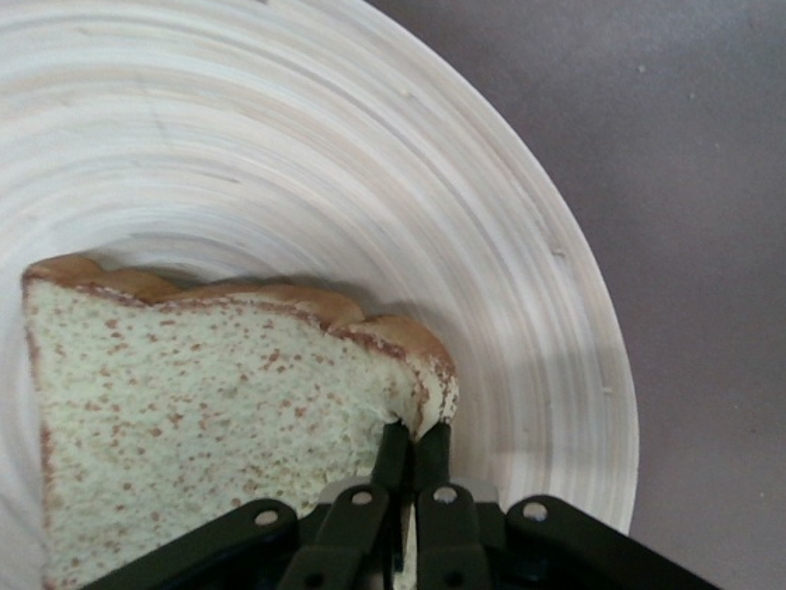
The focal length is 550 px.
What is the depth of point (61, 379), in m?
0.164
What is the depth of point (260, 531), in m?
0.104
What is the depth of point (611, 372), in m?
0.155
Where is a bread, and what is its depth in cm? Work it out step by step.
Pixel: (212, 392)
Edges: (41, 424), (458, 390)
Size in pixels = sqrt((458 - 41)^2 + (424 - 390)^2) = 418 px
Physical size ≈ 13.0 cm
Distance = focal length * physical size / size in pixels = 550 * 13.0 / 418 = 17.1 cm
